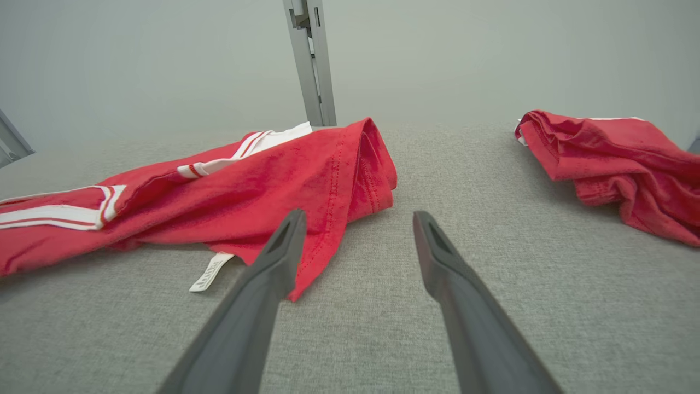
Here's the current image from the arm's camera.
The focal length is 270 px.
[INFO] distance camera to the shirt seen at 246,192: 206 millimeters.
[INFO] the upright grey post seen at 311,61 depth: 626 millimeters.
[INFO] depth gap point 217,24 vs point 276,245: 500 millimeters.
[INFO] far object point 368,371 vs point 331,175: Point 331,175.
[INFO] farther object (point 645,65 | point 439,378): Point 645,65.
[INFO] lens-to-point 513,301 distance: 162 millimeters.
